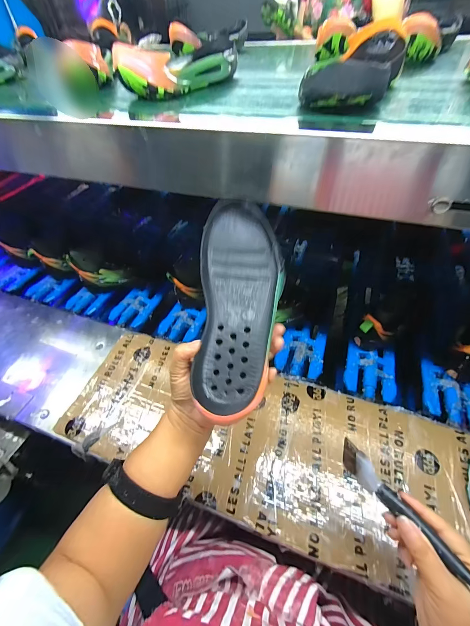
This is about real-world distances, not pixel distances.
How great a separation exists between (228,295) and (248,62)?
23.25 inches

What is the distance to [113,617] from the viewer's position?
261 mm

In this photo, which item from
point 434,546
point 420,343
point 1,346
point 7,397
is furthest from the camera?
point 420,343

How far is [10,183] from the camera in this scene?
1.32m

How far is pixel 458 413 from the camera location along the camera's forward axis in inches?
19.43

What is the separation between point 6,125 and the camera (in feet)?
2.61

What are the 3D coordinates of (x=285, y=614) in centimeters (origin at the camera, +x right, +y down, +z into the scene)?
(5.7, 33.6, 31.0)

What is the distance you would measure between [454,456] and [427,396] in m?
0.12

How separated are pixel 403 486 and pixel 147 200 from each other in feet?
3.77

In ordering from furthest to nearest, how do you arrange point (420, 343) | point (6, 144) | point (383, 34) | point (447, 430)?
point (6, 144)
point (420, 343)
point (447, 430)
point (383, 34)

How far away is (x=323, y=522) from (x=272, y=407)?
0.554 feet

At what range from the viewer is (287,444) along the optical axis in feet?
1.44

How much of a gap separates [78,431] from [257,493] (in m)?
0.31

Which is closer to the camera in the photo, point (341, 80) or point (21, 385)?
point (341, 80)

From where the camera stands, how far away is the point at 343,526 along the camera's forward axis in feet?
1.22

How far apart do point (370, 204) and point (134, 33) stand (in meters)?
1.33

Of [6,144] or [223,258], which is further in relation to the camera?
[6,144]

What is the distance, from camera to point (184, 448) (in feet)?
1.01

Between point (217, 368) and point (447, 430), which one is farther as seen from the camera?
point (447, 430)

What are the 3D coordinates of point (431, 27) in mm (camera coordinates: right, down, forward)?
(328, -477, 465)

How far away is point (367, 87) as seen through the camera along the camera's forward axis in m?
0.27

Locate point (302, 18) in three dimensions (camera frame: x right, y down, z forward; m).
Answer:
(0.242, -1.063, 1.006)

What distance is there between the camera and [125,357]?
563 mm
